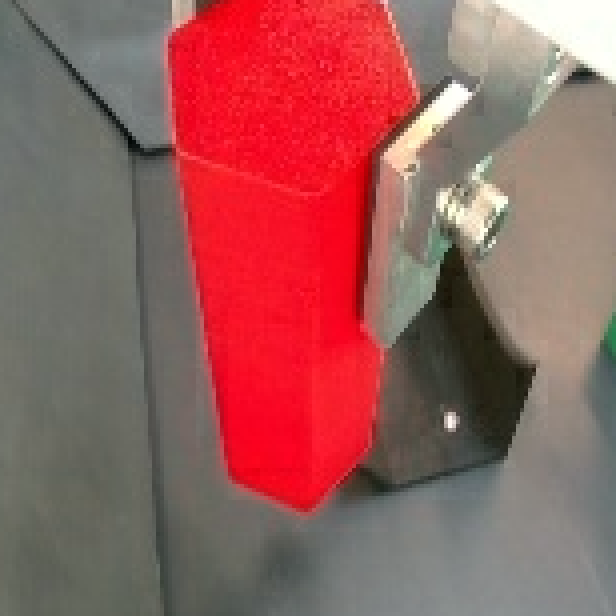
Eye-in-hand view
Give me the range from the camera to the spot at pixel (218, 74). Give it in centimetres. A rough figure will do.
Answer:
Depth: 12 centimetres.
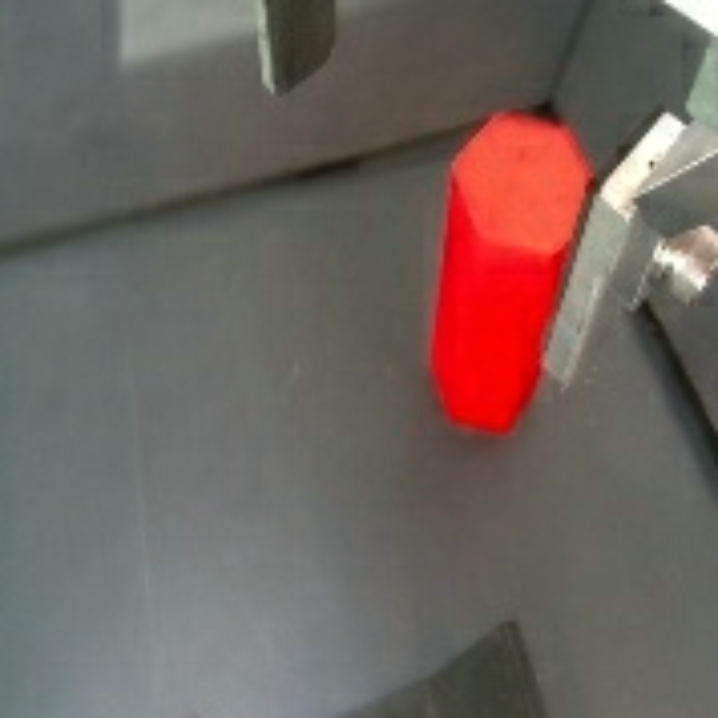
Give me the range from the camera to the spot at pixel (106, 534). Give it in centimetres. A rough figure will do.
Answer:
Depth: 27 centimetres.
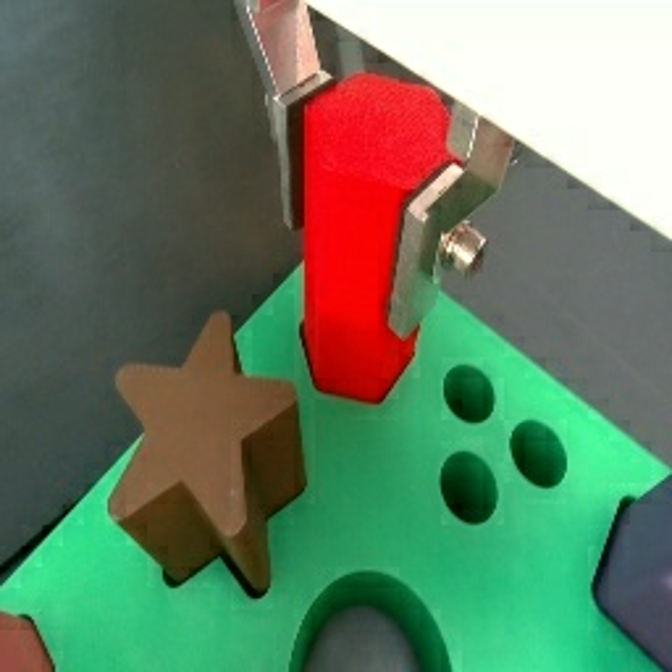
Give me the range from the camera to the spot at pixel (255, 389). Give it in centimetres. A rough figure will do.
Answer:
Depth: 12 centimetres.
